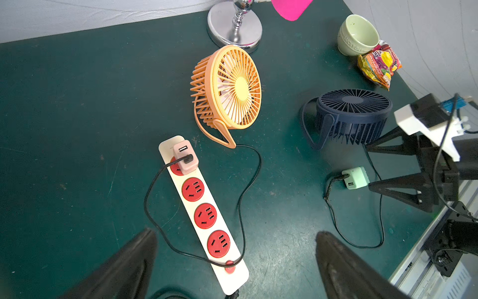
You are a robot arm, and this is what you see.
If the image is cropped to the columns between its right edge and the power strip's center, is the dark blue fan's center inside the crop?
Yes
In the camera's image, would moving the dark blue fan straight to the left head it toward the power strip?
Yes
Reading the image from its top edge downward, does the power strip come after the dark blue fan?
Yes
